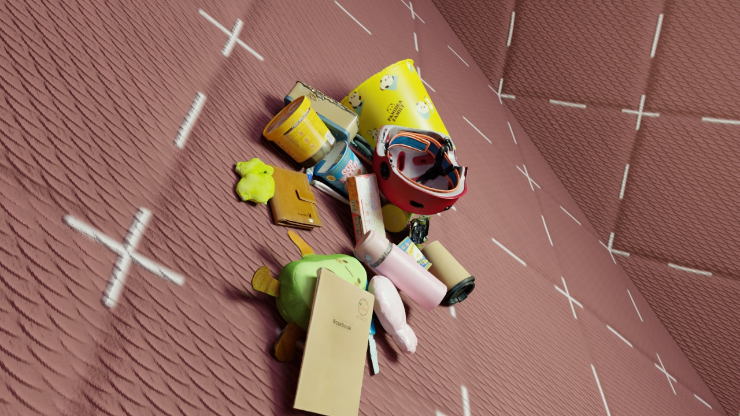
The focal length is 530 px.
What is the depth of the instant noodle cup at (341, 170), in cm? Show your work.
Edge pixels: (345, 141), (316, 176)
Physical size across the line of sight ~ 10.1 cm
Size in pixels = sqrt((345 - 316)**2 + (176 - 141)**2) = 45 px
Depth = focal length * physical size / size in pixels = 530 * 10.1 / 45 = 119.0 cm
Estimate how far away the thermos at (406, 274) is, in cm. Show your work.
Edge pixels: (360, 239), (441, 301)
Physical size across the line of sight ~ 20.7 cm
Size in pixels = sqrt((441 - 360)**2 + (301 - 239)**2) = 102 px
Depth = focal length * physical size / size in pixels = 530 * 20.7 / 102 = 107.6 cm
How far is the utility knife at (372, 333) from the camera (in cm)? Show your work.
Edge pixels: (367, 284), (375, 374)
Physical size across the line of sight ~ 16.9 cm
Size in pixels = sqrt((375 - 367)**2 + (374 - 284)**2) = 90 px
Depth = focal length * physical size / size in pixels = 530 * 16.9 / 90 = 99.5 cm
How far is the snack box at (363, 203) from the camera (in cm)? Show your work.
Edge pixels: (371, 173), (381, 236)
Physical size across the line of sight ~ 13.6 cm
Size in pixels = sqrt((381 - 371)**2 + (236 - 173)**2) = 64 px
Depth = focal length * physical size / size in pixels = 530 * 13.6 / 64 = 112.6 cm
